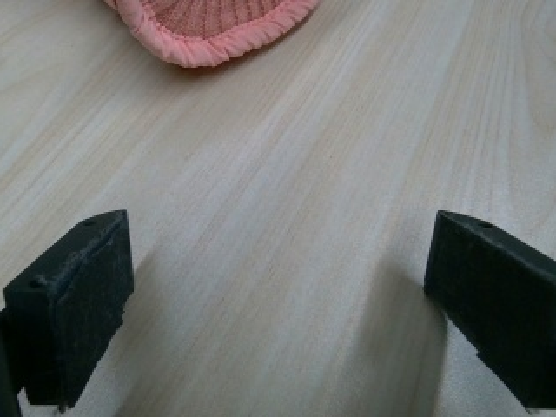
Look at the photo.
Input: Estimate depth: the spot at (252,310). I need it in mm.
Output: about 102 mm
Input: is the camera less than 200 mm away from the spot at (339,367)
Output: yes
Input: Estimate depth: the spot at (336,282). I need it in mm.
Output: about 107 mm
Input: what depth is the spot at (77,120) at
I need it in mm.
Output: about 125 mm
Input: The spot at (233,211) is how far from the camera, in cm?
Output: about 11.5 cm
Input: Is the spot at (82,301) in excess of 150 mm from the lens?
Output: no
